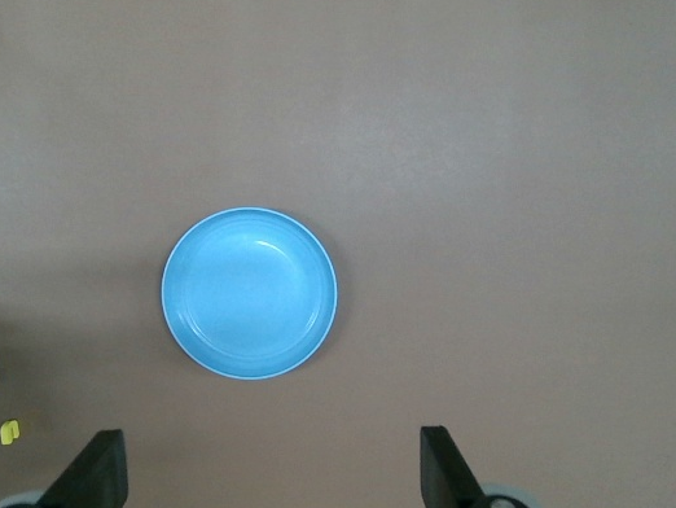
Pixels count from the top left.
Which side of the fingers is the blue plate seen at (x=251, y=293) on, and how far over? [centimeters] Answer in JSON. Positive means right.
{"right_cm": -5.0}
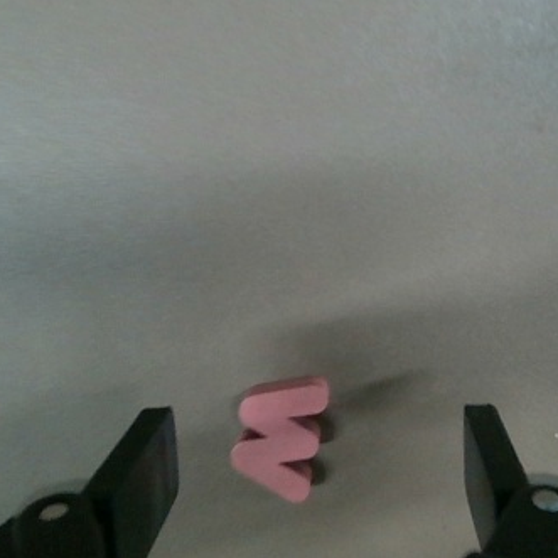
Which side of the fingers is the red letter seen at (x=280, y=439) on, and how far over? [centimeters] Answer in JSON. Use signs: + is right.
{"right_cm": -1.3}
